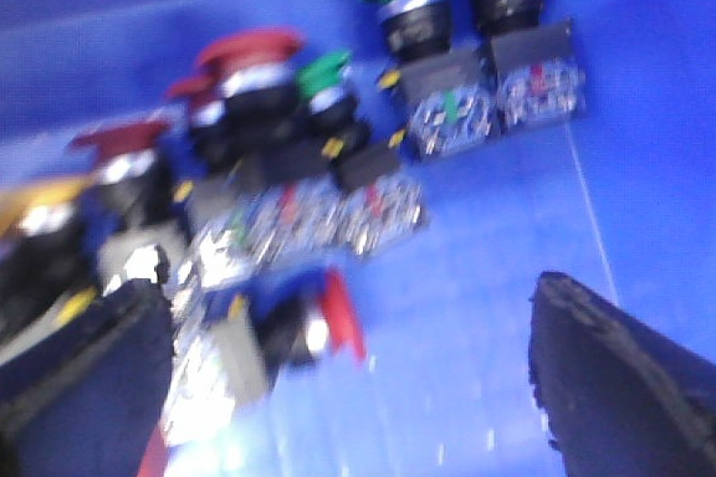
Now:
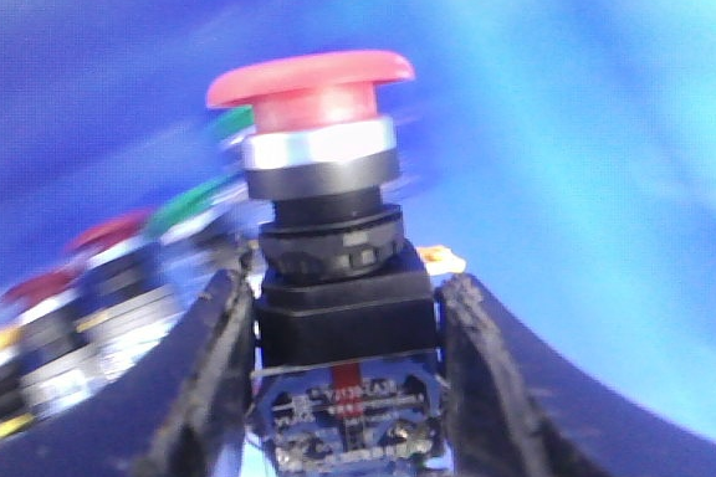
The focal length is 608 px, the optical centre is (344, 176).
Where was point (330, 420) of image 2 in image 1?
moved
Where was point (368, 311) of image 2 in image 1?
moved
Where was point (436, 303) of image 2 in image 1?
on the gripper
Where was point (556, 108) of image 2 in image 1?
out of view
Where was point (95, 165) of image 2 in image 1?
out of view
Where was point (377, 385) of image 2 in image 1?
moved
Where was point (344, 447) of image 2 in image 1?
moved
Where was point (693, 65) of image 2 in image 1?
out of view
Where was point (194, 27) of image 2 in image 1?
out of view
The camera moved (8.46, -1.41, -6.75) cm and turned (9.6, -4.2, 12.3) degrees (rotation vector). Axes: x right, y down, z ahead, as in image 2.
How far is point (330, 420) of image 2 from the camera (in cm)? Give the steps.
Match in image 1: it moved, so can't triangulate
Depth by eye ≈ 10.4 cm
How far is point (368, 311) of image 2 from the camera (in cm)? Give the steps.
Match in image 1: it moved, so can't triangulate
Depth by eye ≈ 10.1 cm
